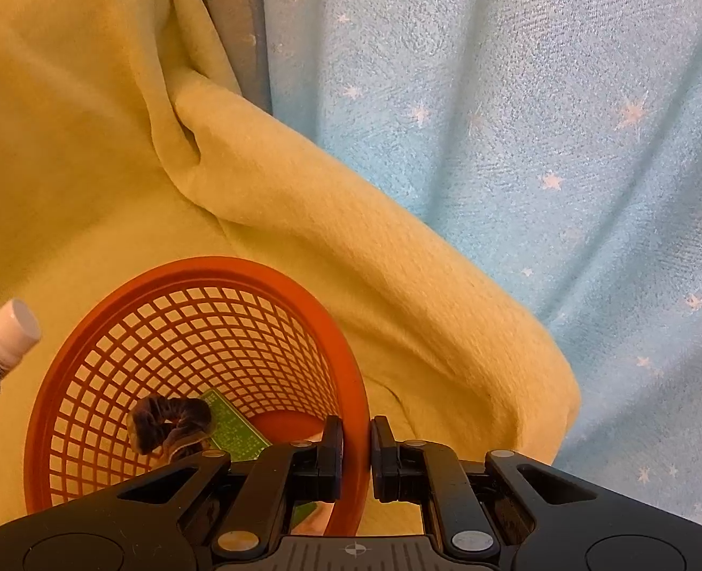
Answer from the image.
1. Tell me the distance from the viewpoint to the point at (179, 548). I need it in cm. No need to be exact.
The depth is 5 centimetres.
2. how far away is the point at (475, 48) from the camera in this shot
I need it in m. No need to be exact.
It's roughly 0.23 metres from the lens.
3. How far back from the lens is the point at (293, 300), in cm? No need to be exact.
That's 15 centimetres.
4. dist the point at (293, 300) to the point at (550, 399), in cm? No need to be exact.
16 centimetres or so.
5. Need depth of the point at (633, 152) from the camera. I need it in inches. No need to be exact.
Approximately 8 inches.
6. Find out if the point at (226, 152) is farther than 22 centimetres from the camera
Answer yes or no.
Yes
